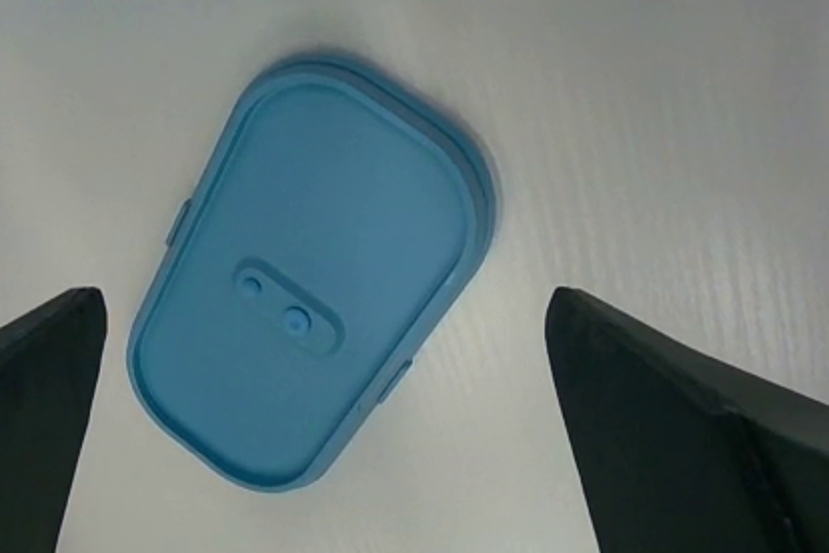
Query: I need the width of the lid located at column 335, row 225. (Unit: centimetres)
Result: It's about 10.0 cm across.
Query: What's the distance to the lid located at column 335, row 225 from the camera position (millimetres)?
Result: Somewhere near 275 mm.
